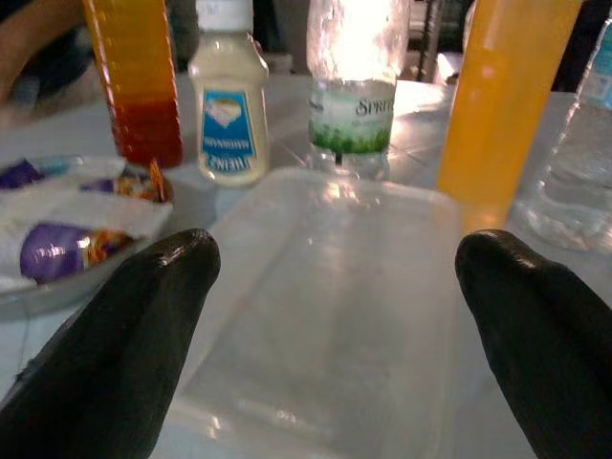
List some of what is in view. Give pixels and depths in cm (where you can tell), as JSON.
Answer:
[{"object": "small white bottle", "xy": [229, 106], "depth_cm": 29.8}, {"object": "clear plastic container", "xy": [326, 305]}, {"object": "green label", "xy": [355, 96], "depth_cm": 25.8}]

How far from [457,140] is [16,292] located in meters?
0.262

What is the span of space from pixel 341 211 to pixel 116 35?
22.3cm

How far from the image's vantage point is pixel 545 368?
66 millimetres

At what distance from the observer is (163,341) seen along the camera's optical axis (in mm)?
70

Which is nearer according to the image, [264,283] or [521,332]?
[521,332]

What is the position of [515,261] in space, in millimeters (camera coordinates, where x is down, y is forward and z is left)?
(7, 78, -42)

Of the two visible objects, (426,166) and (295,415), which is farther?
(426,166)

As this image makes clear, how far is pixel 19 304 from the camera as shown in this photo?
18.1cm

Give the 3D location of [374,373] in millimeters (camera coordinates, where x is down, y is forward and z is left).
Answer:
(66, 171, -30)

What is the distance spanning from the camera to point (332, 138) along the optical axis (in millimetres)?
277

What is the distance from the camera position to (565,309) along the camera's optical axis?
0.064m

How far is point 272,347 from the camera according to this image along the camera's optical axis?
0.592 ft

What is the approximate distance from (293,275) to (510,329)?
157 millimetres

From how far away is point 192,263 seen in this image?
0.085 m

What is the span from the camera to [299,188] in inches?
11.65

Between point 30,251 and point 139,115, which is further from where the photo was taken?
point 139,115

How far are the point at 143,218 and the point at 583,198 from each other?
277mm
